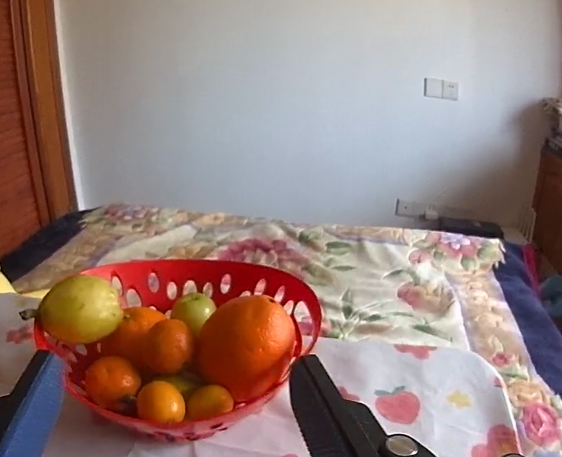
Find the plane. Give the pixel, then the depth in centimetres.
not in frame
Where in the image can you see the small green apple?
(194, 310)
The floral bedspread seen at (361, 259): less than 200 cm from camera? (yes/no)
yes
The spot at pixel (500, 243) and the yellow-green lemon-like fruit seen at (82, 317): distance (centimetres)?
134 cm
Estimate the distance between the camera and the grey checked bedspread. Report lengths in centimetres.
not in this picture
